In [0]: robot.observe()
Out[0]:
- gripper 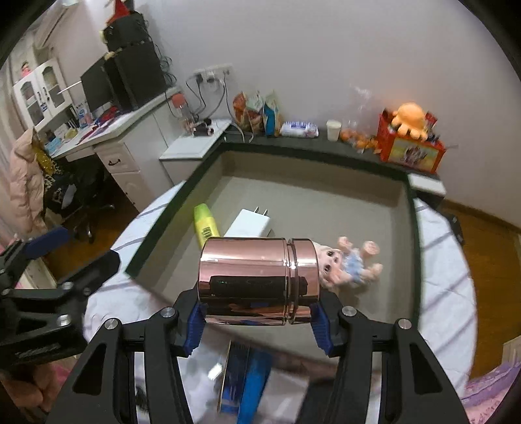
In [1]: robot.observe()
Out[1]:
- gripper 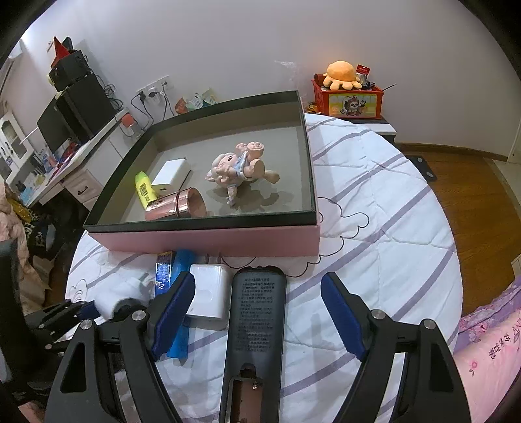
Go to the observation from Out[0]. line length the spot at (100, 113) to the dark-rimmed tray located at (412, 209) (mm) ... 2004
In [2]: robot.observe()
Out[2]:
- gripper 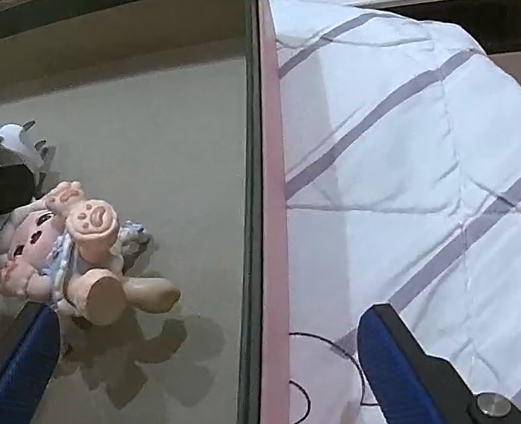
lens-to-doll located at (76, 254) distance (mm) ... 143
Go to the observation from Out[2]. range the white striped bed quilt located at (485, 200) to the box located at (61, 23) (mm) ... 235
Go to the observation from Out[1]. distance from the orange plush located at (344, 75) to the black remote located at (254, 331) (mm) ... 1022
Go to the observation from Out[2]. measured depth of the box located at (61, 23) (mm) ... 238
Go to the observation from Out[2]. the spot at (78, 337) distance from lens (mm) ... 177
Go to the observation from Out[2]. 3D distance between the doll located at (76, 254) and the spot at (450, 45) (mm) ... 208
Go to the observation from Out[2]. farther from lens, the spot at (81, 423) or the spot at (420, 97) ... spot at (420, 97)
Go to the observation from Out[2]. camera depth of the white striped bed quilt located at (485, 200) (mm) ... 178
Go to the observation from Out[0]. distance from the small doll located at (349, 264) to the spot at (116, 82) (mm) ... 1201
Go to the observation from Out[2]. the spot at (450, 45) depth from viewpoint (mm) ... 229
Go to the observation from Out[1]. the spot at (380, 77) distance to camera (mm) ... 761
